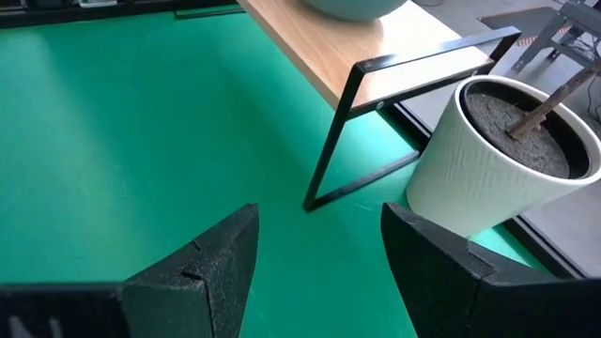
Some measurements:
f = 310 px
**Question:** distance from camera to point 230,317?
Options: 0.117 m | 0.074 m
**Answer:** 0.074 m

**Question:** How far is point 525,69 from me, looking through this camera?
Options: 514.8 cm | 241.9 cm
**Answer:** 241.9 cm

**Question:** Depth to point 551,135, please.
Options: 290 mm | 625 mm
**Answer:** 290 mm

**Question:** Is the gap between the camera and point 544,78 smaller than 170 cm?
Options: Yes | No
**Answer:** No

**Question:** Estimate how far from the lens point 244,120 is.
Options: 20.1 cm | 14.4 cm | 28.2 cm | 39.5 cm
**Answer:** 39.5 cm

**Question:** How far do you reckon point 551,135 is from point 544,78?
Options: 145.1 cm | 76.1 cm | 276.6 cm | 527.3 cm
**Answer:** 276.6 cm

